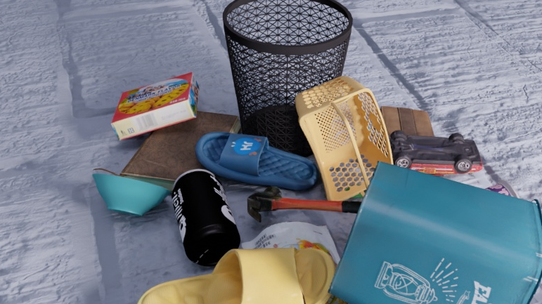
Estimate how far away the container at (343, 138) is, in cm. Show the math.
Endpoints: (322, 83), (362, 194)
Actual span: about 19.0 cm
Span in pixels = sqrt((362 - 322)^2 + (194 - 83)^2) = 118 px
Focal length: about 650 px
Depth = focal length * actual span / span in pixels = 650 * 19.0 / 118 = 104.7 cm
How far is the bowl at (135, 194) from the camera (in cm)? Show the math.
Endpoints: (92, 177), (169, 193)
Actual span: about 12.2 cm
Span in pixels = sqrt((169 - 92)^2 + (193 - 177)^2) = 79 px
Depth = focal length * actual span / span in pixels = 650 * 12.2 / 79 = 100.4 cm
